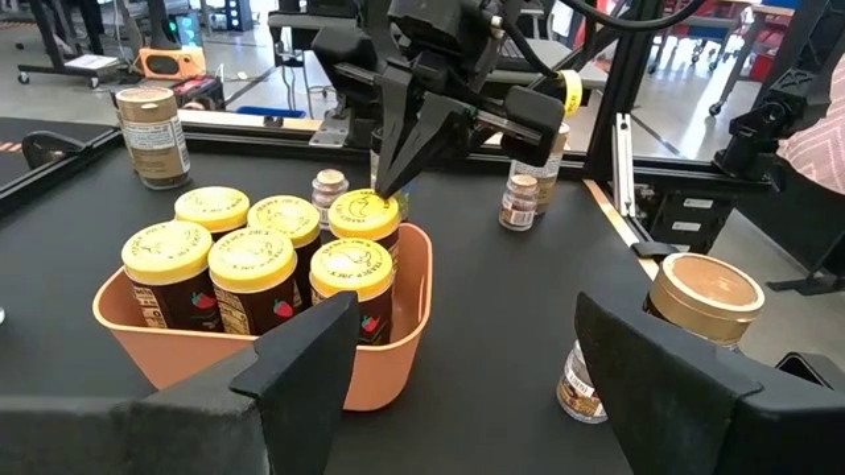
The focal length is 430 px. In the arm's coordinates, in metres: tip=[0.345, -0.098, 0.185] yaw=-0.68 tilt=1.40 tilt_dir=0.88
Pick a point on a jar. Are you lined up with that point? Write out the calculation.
Jar: pixel (165, 251)
Where the gripper would land, going straight down: below the picture
Offset right in the picture: about -0.156 m
Offset up in the picture: about 0.126 m
Picture right, in the arm's axes = (cos(yaw), sin(yaw)) = (cos(-0.68), sin(-0.68)) = (0.778, -0.629)
Picture up, in the arm's axes = (-sin(yaw), cos(yaw)) = (0.629, 0.778)
Move = offset right * picture right + offset up * picture up = -0.156 * (0.778, -0.629) + 0.126 * (0.629, 0.778) = (-0.042, 0.196) m
Goal = tip + move = (0.345, -0.098) + (-0.042, 0.196) = (0.303, 0.098) m
Distance to move = sqrt((-0.042)^2 + 0.196^2) = 0.200 m
Lined up (within 0.02 m)? 0.200 >= 0.02, so no
